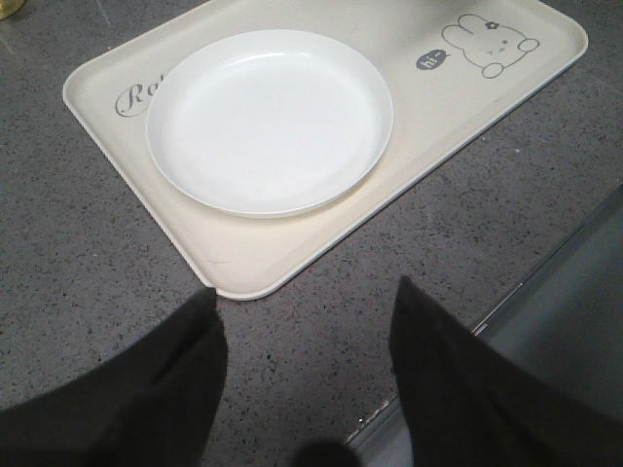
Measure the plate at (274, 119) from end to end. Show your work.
Real size ≈ 18.2 cm
Opposite edges: (147, 123), (391, 123)
Size in pixels = 391 - 147 = 244 px
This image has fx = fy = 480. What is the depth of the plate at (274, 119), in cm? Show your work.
Depth = focal length × real size / size in pixels = 480 × 18.2 / 244 = 35.8 cm
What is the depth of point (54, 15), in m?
0.463
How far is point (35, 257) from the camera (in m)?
0.321
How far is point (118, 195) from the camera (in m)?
0.346
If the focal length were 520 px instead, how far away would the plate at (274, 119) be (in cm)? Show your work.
Depth = focal length × real size / size in pixels = 520 × 18.2 / 244 = 38.8 cm
